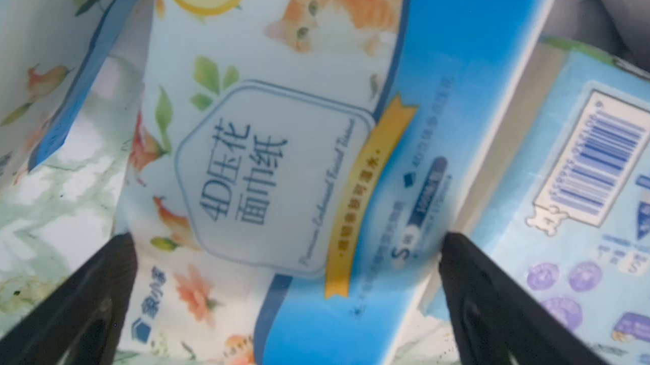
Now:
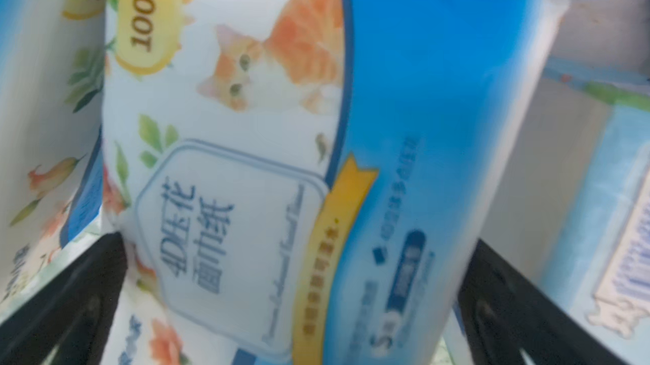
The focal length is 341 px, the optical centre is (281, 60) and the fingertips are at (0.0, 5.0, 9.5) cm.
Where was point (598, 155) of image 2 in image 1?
[553, 90]
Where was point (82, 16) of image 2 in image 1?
out of view
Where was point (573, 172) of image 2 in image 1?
[530, 106]
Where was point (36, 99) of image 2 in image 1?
out of view
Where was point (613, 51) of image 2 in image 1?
[553, 24]
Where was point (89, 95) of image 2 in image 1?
[91, 1]
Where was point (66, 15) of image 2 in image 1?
out of view
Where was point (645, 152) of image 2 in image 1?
[586, 89]
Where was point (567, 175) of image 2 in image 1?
[525, 108]
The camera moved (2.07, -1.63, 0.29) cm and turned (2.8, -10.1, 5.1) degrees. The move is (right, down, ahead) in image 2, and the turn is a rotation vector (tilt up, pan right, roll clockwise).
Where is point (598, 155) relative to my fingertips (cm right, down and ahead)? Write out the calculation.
In image 1: (553, 90)
Lens distortion: small
Without the rotation = (553, 90) rotated by (-2.8, 10.1, -5.1) degrees = (673, 82)
Disparity in x = 673 − 598 = 75 px
Pixels from centre = 673 − 281 = 392 px
Depth = (focal length × move right − pixels from centre × move ahead) / disparity = (341 × 2.07 − 392 × 0.29) / 75 = (705.87 − 113.68) / 75 = 592.19 / 75 = 7.9 cm
Right of the camera = (x − centre x) × depth / focal length = (598 − 281) × 7.9 / 341 = 7.3 cm
Down from the camera = (y − centre y) × depth / focal length = (155 − 60) × 7.9 / 341 = 2.2 cm
From the fingertips = (right, down, depth) − fingertips = (7.3, 2.2, 7.9) − (0.0, 5.0, 9.5) = (7.3, -2.8, -1.6) cm
Between the fingers? no
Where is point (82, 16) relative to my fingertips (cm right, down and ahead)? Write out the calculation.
In image 1: out of view, so can't triangulate
Depth ≈ 8.1 cm
Right of the camera = (x − centre x) × depth / focal length = (82 − 281) × 8.1 / 341 = -4.7 cm
Down from the camera = (y − centre y) × depth / focal length = (16 − 60) × 8.1 / 341 = -1.0 cm
From the fingertips = (right, down, depth) − fingertips = (-4.7, -1.0, 8.1) − (0.0, 5.0, 9.5) = (-4.7, -6.0, -1.4) cm
Between the fingers? no
